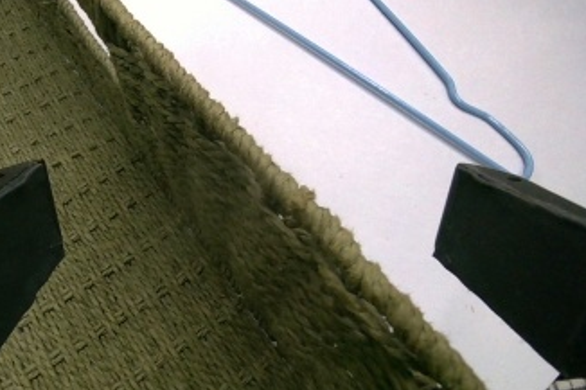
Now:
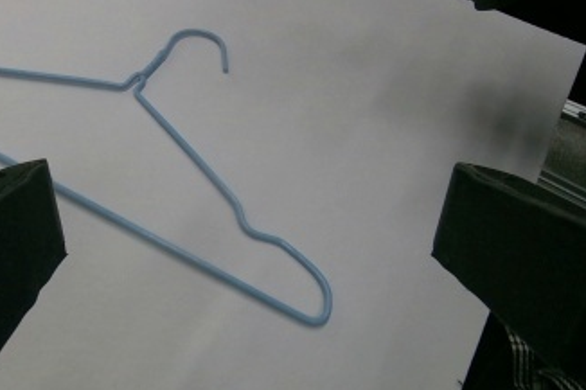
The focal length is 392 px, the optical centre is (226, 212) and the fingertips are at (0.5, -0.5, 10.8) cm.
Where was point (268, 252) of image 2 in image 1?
[475, 123]
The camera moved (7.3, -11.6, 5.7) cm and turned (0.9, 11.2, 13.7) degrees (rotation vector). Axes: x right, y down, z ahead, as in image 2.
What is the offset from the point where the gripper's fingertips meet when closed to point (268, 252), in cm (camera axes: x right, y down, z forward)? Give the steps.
In image 1: (475, 123)
Lens distortion: small
With the camera's turn undone = (475, 123) rotated by (-0.9, -11.2, -13.7) degrees = (354, 95)
Disparity in y = 95 - 252 = -157 px
Pixels from centre = 95 - 212 = -117 px
Depth = (focal length · move down - pixels from centre · move ahead) / disparity = (392 · (-11.6) - (-117) · 5.7) / (-157) = (-4547.2 - (-666.9)) / (-157) = -3880.3 / (-157) = 24.7 cm
Right of the camera = (x - centre x) · depth / focal length = (268 - 226) · 24.7 / 392 = 2.6 cm
Down from the camera = (y - centre y) · depth / focal length = (252 - 212) · 24.7 / 392 = 2.5 cm
From the fingertips = (right, down, depth) - fingertips = (2.6, 2.5, 24.7) - (0.5, -0.5, 10.8) = (2.1, 3.0, 13.9) cm
Between the fingers? no
